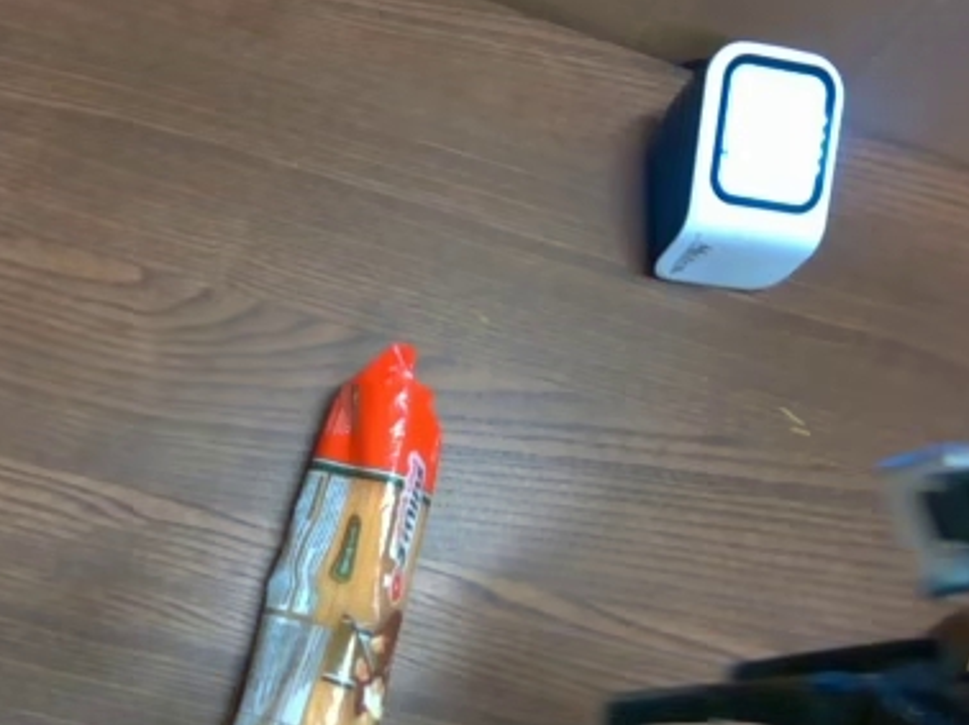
Give the depth of the small white barcode scanner relative to the camera. Roughly is fine. -> It's about 48 centimetres away.
Set the gripper width for the small white barcode scanner: how wide is it? Roughly is fine. -> The small white barcode scanner: about 11 centimetres.
